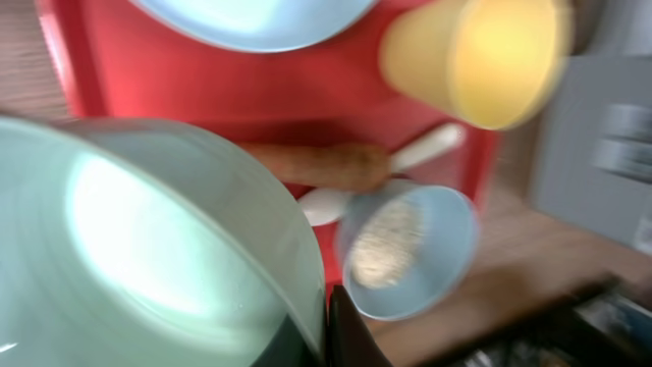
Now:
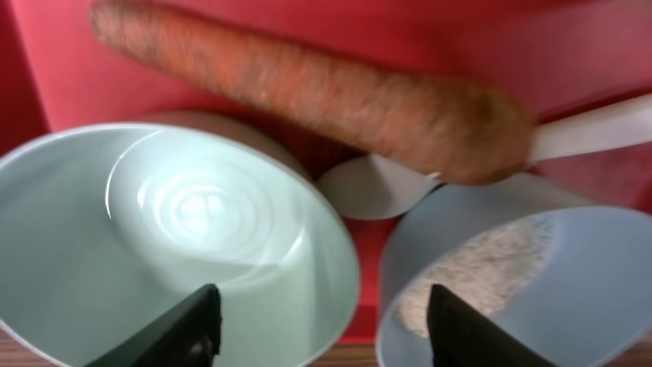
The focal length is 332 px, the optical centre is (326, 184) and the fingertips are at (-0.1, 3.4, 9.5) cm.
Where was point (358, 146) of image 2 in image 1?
[314, 185]
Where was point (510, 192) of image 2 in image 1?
[390, 191]
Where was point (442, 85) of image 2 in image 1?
[342, 151]
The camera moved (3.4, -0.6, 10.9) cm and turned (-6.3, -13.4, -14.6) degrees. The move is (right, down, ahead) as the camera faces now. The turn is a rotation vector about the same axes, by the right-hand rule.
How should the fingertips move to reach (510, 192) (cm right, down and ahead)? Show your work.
In image 1: (390, 191)
Lens distortion: small, but there's too little parallax to triangulate reliably
Depth by eye ≈ 11.6 cm
Right of the camera = (x - centre x) * depth / focal length = (510 - 326) * 11.6 / 332 = 6.4 cm
Down from the camera = (y - centre y) * depth / focal length = (192 - 184) * 11.6 / 332 = 0.3 cm
Offset = (right, down, depth) - fingertips = (6.4, 0.3, 11.6) - (-0.1, 3.4, 9.5) = (6.5, -3.1, 2.1) cm
Would closing now pinch that exact spot? no
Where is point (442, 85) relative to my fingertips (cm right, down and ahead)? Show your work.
In image 1: (342, 151)
Lens distortion: small
Without the rotation = (342, 151) rotated by (6.3, 13.4, 14.6) degrees = (436, 127)
Disparity in y = 127 - 85 = 42 px
Pixels from centre = 127 - 184 = -57 px
Depth = (focal length * move down - pixels from centre * move ahead) / disparity = (332 * (-0.6) - (-57) * 10.9) / 42 = (-199.2 - (-621.3)) / 42 = 422.1 / 42 = 10.1 cm
Right of the camera = (x - centre x) * depth / focal length = (442 - 326) * 10.1 / 332 = 3.5 cm
Down from the camera = (y - centre y) * depth / focal length = (85 - 184) * 10.1 / 332 = -3.0 cm
Offset = (right, down, depth) - fingertips = (3.5, -3.0, 10.1) - (-0.1, 3.4, 9.5) = (3.6, -6.4, 0.6) cm
Would closing now pinch that exact spot? no
